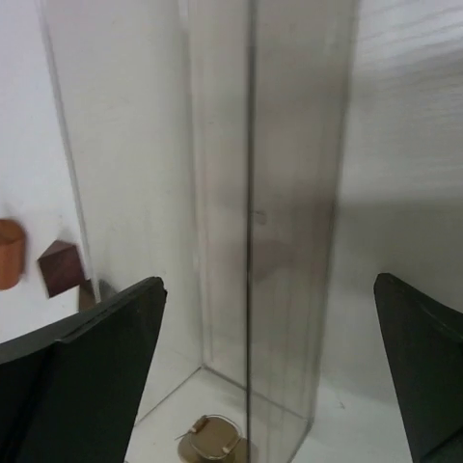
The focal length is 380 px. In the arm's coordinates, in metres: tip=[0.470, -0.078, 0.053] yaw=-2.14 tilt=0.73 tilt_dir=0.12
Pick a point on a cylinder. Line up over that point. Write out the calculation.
Cylinder: pixel (2, 253)
Where the gripper would land: (295, 263)
Gap right in the image: about -0.258 m
Gap up in the image: about -0.042 m, after correcting for the viewing angle (in raw pixels, the point is above the landing spot)
Image right, in the arm's axes = (cos(yaw), sin(yaw)) = (cos(-2.14), sin(-2.14)) = (-0.539, -0.842)
Image up, in the arm's axes = (-sin(yaw), cos(yaw)) = (0.842, -0.539)
Move = gap right * image right + gap up * image up = -0.258 * (-0.539, -0.842) + (-0.042) * (0.842, -0.539) = (0.104, 0.240) m
New position = tip + move = (0.470, -0.078) + (0.104, 0.240) = (0.574, 0.162) m
Length of the move = sqrt(0.104^2 + 0.240^2) = 0.262 m
Lined up already (within 0.02 m)? 0.262 >= 0.02, so no
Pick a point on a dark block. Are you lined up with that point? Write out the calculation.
Dark block: pixel (60, 268)
Where the gripper would land: (295, 263)
Gap right in the image: about -0.186 m
Gap up in the image: about -0.041 m
Image right, in the arm's axes = (cos(yaw), sin(yaw)) = (cos(-2.14), sin(-2.14)) = (-0.539, -0.842)
Image up, in the arm's axes = (-sin(yaw), cos(yaw)) = (0.842, -0.539)
Move = gap right * image right + gap up * image up = -0.186 * (-0.539, -0.842) + (-0.041) * (0.842, -0.539) = (0.066, 0.179) m
New position = tip + move = (0.470, -0.078) + (0.066, 0.179) = (0.536, 0.101) m
Length of the move = sqrt(0.066^2 + 0.179^2) = 0.191 m
Lined up (within 0.02 m)? 0.191 >= 0.02, so no
